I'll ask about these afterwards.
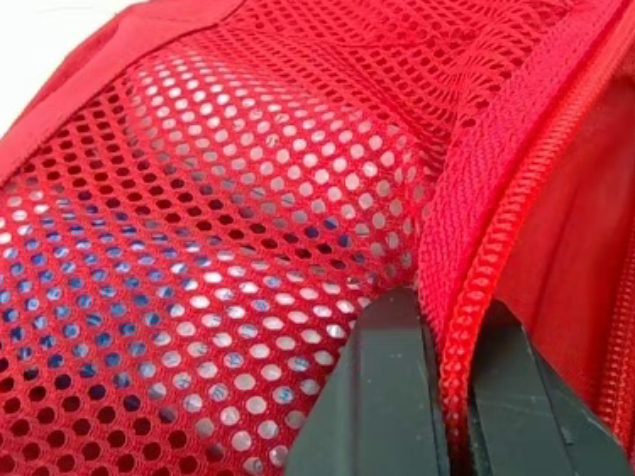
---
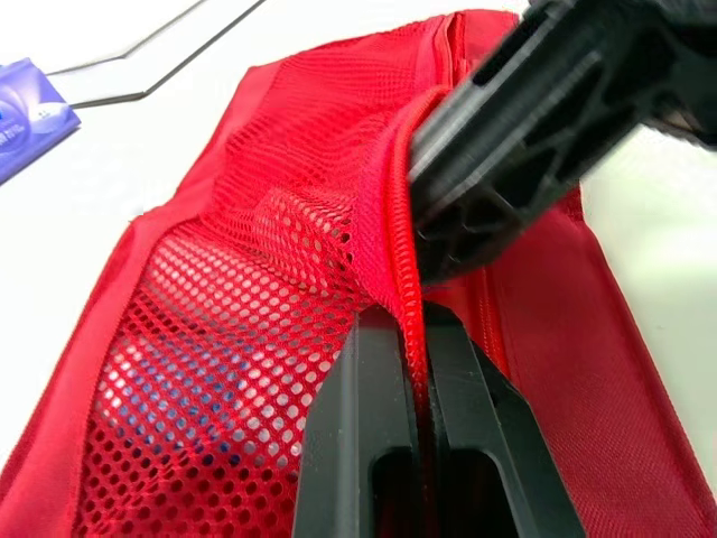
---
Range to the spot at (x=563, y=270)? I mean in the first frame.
103 mm.

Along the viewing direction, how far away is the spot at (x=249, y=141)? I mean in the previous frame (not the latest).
120 mm.

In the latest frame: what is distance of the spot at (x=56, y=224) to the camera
Close to 247 mm.

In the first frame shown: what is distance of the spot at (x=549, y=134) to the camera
I'd say 84 mm.

